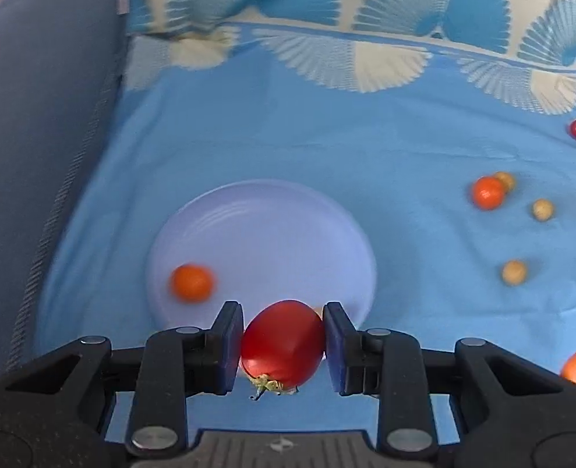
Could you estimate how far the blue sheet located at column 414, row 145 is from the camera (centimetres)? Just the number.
49.7
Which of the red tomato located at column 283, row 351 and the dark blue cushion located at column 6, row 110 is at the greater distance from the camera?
dark blue cushion
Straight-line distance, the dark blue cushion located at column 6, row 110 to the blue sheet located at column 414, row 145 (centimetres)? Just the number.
44.2
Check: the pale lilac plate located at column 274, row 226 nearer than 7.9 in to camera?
No.
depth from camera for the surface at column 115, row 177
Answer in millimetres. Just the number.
428
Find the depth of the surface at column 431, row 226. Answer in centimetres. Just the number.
43.3
